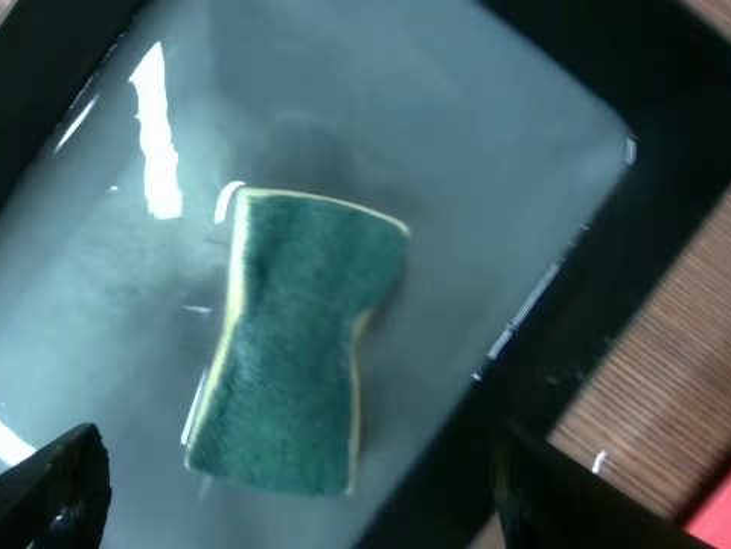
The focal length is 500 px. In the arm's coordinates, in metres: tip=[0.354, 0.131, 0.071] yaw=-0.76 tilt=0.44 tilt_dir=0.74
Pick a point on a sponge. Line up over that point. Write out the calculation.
Sponge: at (319, 249)
Where the gripper would land: (291, 386)
Offset right in the picture ~ 0.007 m
Offset up in the picture ~ 0.040 m
Picture right, in the arm's axes = (cos(yaw), sin(yaw)) = (cos(-0.76), sin(-0.76)) = (0.725, -0.689)
Picture up, in the arm's axes = (-sin(yaw), cos(yaw)) = (0.689, 0.725)
Move = offset right * picture right + offset up * picture up = 0.007 * (0.725, -0.689) + 0.040 * (0.689, 0.725) = (0.033, 0.024) m
Goal = tip + move = (0.354, 0.131) + (0.033, 0.024) = (0.387, 0.155) m
Length of the move = sqrt(0.033**2 + 0.024**2) = 0.041 m
Lined up to begin with (within 0.02 m)? 0.041 >= 0.02, so no
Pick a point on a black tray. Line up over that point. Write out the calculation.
Black tray: at (637, 48)
Where the gripper would land: (291, 386)
Offset right in the picture ~ 0.104 m
Offset up in the picture ~ 0.103 m
Picture right, in the arm's axes = (cos(yaw), sin(yaw)) = (cos(-0.76), sin(-0.76)) = (0.725, -0.689)
Picture up, in the arm's axes = (-sin(yaw), cos(yaw)) = (0.689, 0.725)
Move = offset right * picture right + offset up * picture up = 0.104 * (0.725, -0.689) + 0.103 * (0.689, 0.725) = (0.146, 0.003) m
Goal = tip + move = (0.354, 0.131) + (0.146, 0.003) = (0.500, 0.134) m
Length of the move = sqrt(0.146**2 + 0.003**2) = 0.146 m
Lined up to begin with (within 0.02 m)? 0.146 >= 0.02, so no
